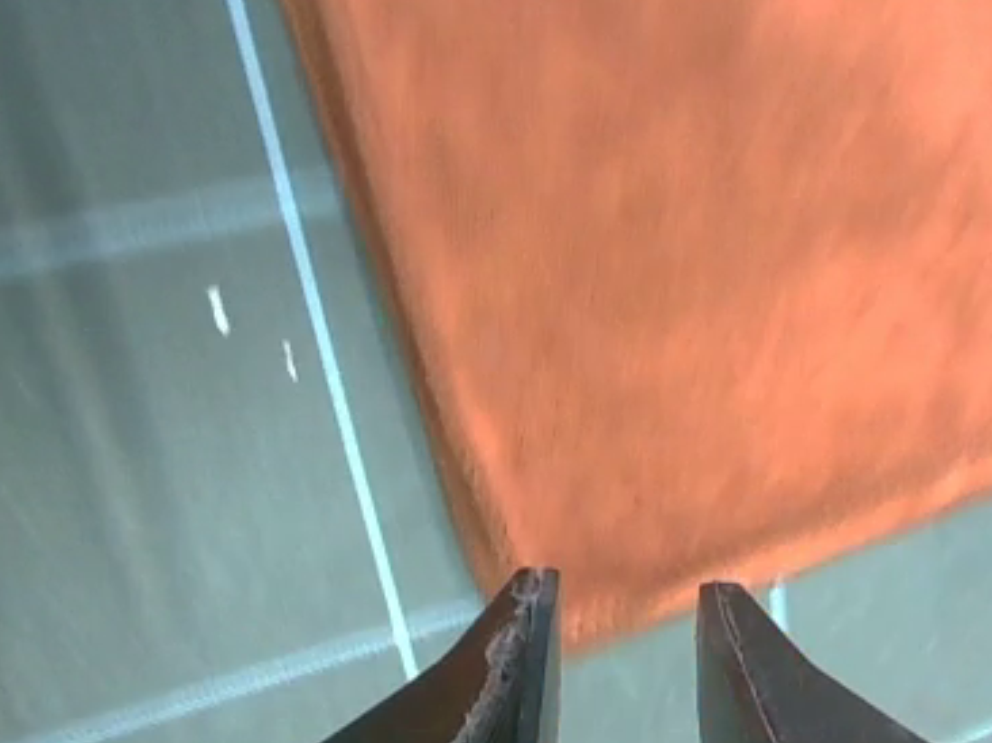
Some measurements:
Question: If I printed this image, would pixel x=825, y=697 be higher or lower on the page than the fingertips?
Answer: In the image, pixel x=825, y=697 appears lower than the fingertips.

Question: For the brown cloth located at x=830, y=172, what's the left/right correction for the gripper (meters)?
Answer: That's 0.048 meters right.

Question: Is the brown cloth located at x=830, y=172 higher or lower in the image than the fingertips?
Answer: In the image, the brown cloth located at x=830, y=172 appears higher than the fingertips.

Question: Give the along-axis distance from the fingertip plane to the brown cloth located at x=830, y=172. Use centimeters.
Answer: 13.9 centimeters in the pointing direction.

